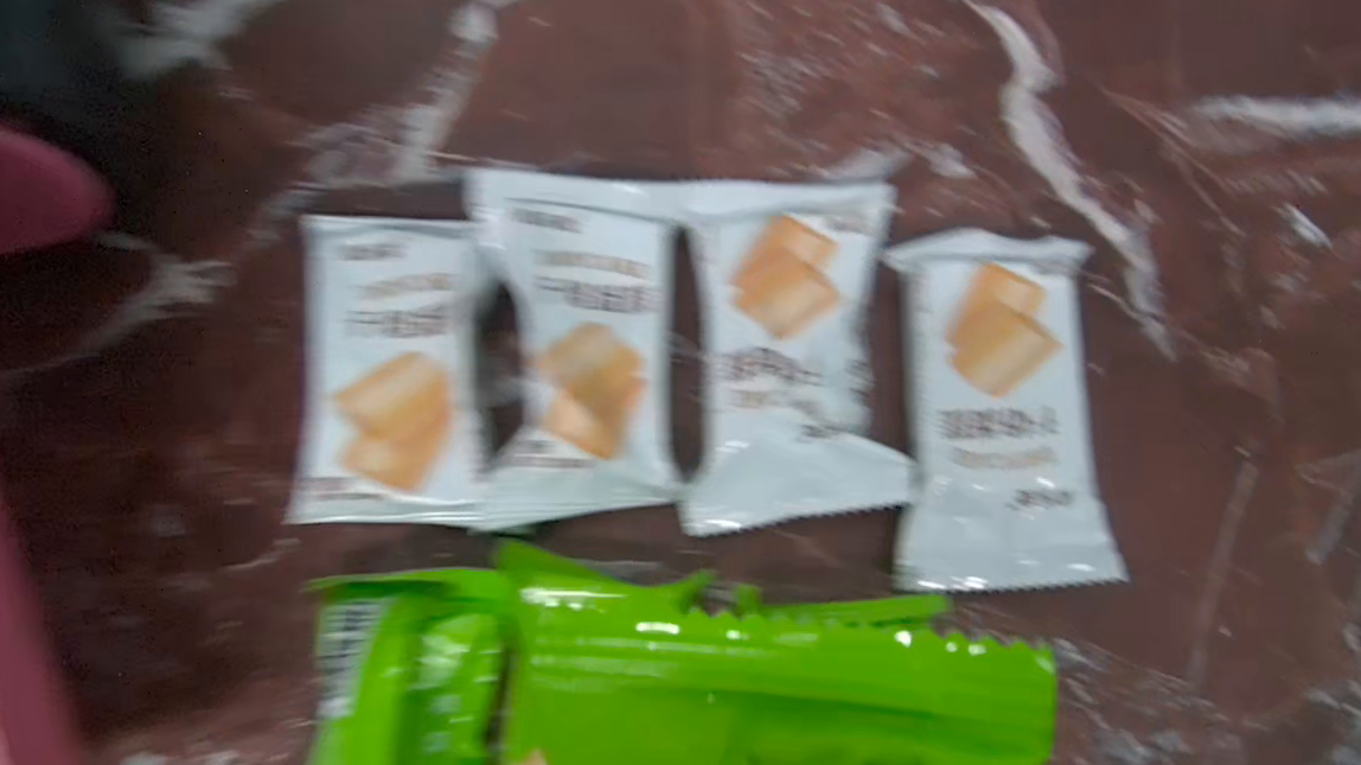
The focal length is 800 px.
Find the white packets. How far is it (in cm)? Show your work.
Location: (992, 401)
Opposite edges: (991, 234), (1012, 589)
Span in the image = √((1012 - 991)² + (589 - 234)²) = 356 px
Actual span ≈ 8.6 cm
Depth = focal length · actual span / span in the image = 800 · 8.6 / 356 = 19.3 cm
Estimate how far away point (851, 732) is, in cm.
7.6
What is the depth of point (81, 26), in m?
0.186
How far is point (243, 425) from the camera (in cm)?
20.9
